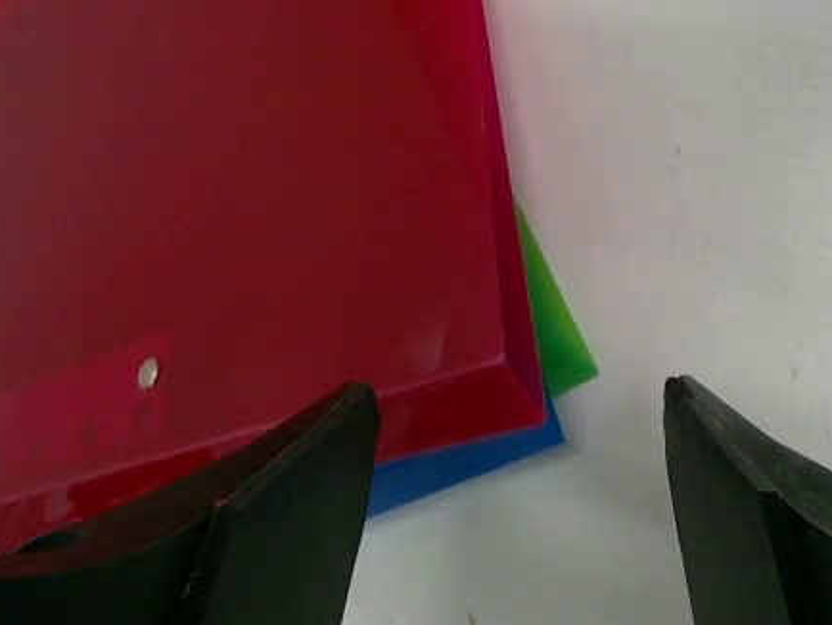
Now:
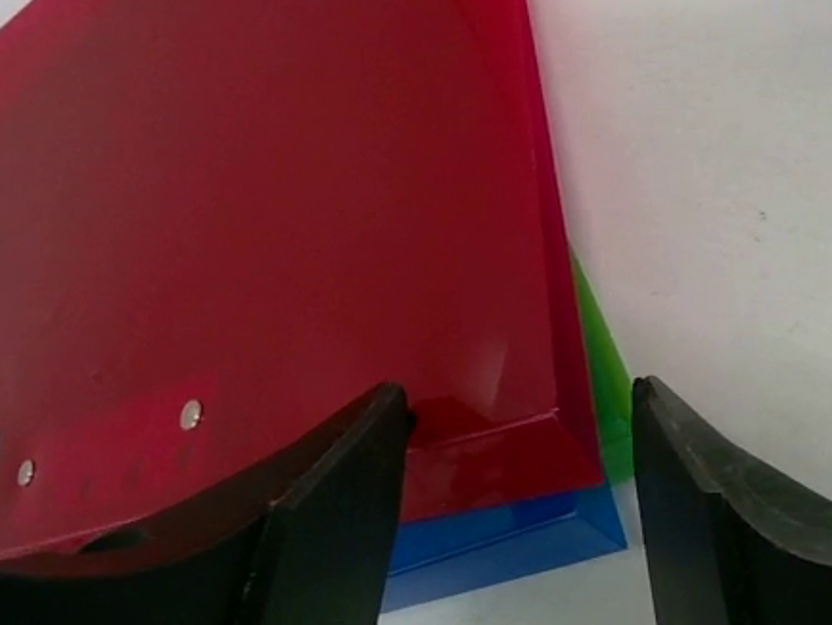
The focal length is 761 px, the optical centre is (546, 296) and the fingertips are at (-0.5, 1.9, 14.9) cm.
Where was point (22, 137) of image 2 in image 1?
out of view
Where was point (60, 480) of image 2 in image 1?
[9, 442]
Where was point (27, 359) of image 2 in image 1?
out of view
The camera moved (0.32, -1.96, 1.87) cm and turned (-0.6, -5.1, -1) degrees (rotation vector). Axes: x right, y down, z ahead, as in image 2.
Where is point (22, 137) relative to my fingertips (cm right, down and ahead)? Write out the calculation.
Match in image 1: out of view, so can't triangulate
Depth by eye ≈ 29.7 cm
Right of the camera ≈ -20.8 cm
Down from the camera ≈ -6.3 cm
From the fingertips = (right, down, depth) - fingertips = (-20.8, -6.3, 29.7) - (-0.5, 1.9, 14.9) = (-20.3, -8.2, 14.8) cm
Is that point where the fingertips would close? no
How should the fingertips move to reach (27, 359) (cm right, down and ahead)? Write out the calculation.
Match in image 1: out of view, so can't triangulate
Depth by eye ≈ 25.5 cm
Right of the camera ≈ -17.6 cm
Down from the camera ≈ 2.1 cm
From the fingertips = (right, down, depth) - fingertips = (-17.6, 2.1, 25.5) - (-0.5, 1.9, 14.9) = (-17.1, 0.2, 10.6) cm
Is that point where the fingertips would close? no
